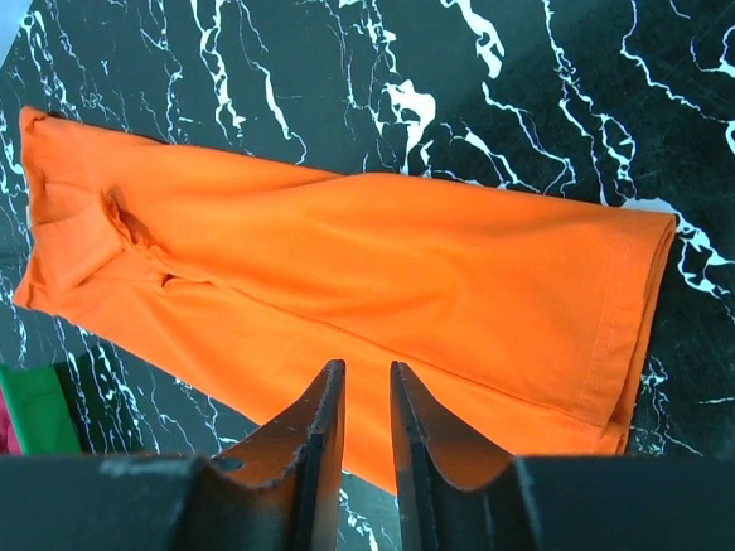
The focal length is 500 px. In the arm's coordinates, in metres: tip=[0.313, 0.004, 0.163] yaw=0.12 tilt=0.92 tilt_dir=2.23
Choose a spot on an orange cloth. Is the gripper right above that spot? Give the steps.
Orange cloth: at (238, 271)
Going straight down, the gripper lands at: (516, 317)
Gap right in the image: about -0.212 m
Gap up in the image: about 0.021 m
Image right, in the arm's axes = (cos(yaw), sin(yaw)) = (cos(0.12), sin(0.12)) = (0.993, 0.120)
Image up, in the arm's axes = (-sin(yaw), cos(yaw)) = (-0.120, 0.993)
Move = gap right * image right + gap up * image up = -0.212 * (0.993, 0.120) + 0.021 * (-0.120, 0.993) = (-0.213, -0.005) m
Goal = tip + move = (0.313, 0.004) + (-0.213, -0.005) = (0.100, -0.001) m
Distance to move = sqrt((-0.213)^2 + (-0.005)^2) = 0.213 m
Lined up (within 0.02 m)? 0.213 >= 0.02, so no
